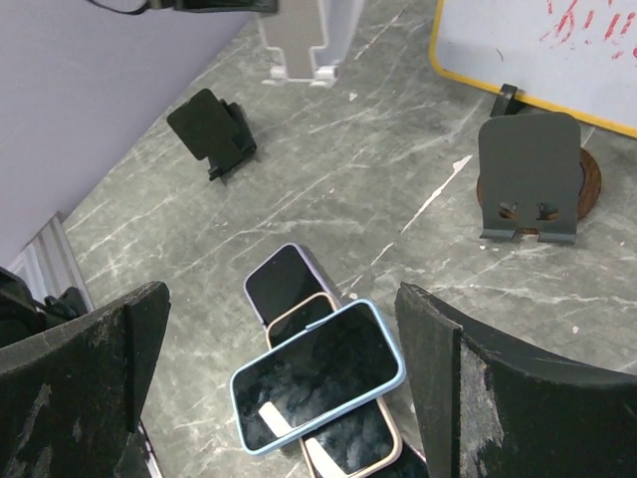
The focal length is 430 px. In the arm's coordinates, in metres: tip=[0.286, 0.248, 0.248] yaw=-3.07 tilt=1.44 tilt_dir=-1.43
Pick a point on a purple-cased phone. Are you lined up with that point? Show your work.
Purple-cased phone: at (286, 279)
Spot straight below the gripper: (435, 407)
Error right in the picture ≈ -0.124 m
Error up in the picture ≈ 0.131 m
Picture right, in the arm's axes = (cos(yaw), sin(yaw)) = (cos(-3.07), sin(-3.07)) = (-0.997, -0.072)
Picture up, in the arm's axes = (-sin(yaw), cos(yaw)) = (0.072, -0.997)
Move = error right × picture right + error up × picture up = -0.124 × (-0.997, -0.072) + 0.131 × (0.072, -0.997) = (0.133, -0.122) m
New position = tip + move = (0.286, 0.248) + (0.133, -0.122) = (0.419, 0.126) m
Length of the move = √(0.133² + (-0.122)²) = 0.180 m
Lined up (within 0.02 m)? 0.180 ≥ 0.02, so no
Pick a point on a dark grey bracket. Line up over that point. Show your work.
Dark grey bracket: at (529, 143)
Spot straight below the gripper: (435, 407)
Error right in the picture ≈ 0.111 m
Error up in the picture ≈ 0.161 m
Picture right, in the arm's axes = (cos(yaw), sin(yaw)) = (cos(-3.07), sin(-3.07)) = (-0.997, -0.072)
Picture up, in the arm's axes = (-sin(yaw), cos(yaw)) = (0.072, -0.997)
Move = error right × picture right + error up × picture up = 0.111 × (-0.997, -0.072) + 0.161 × (0.072, -0.997) = (-0.099, -0.169) m
New position = tip + move = (0.286, 0.248) + (-0.099, -0.169) = (0.187, 0.079) m
Length of the move = √((-0.099)² + (-0.169)²) = 0.196 m
Already lined up (within 0.02 m)? 0.196 ≥ 0.02, so no
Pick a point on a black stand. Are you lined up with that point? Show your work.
Black stand: at (207, 121)
Spot straight below the gripper: (435, 407)
Error right in the picture ≈ -0.207 m
Error up in the picture ≈ 0.340 m
Picture right, in the arm's axes = (cos(yaw), sin(yaw)) = (cos(-3.07), sin(-3.07)) = (-0.997, -0.072)
Picture up, in the arm's axes = (-sin(yaw), cos(yaw)) = (0.072, -0.997)
Move = error right × picture right + error up × picture up = -0.207 × (-0.997, -0.072) + 0.340 × (0.072, -0.997) = (0.231, -0.324) m
New position = tip + move = (0.286, 0.248) + (0.231, -0.324) = (0.517, -0.076) m
Length of the move = √(0.231² + (-0.324)²) = 0.398 m
Lined up (within 0.02 m)? 0.398 ≥ 0.02, so no
